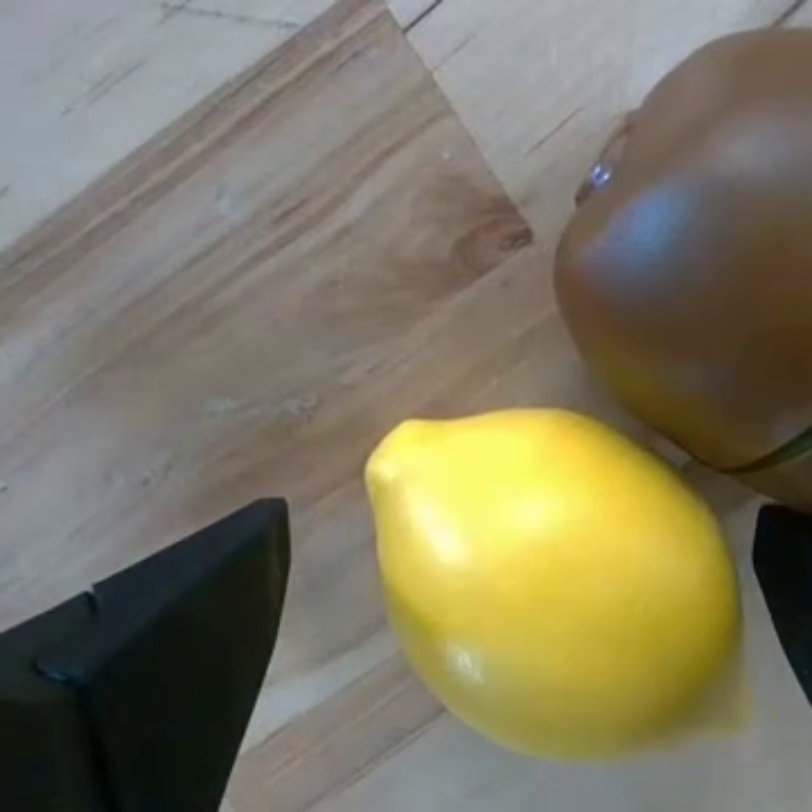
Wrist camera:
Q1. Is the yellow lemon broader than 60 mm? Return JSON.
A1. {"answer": false}

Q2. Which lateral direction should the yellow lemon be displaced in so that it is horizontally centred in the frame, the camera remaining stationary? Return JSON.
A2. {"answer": "left"}

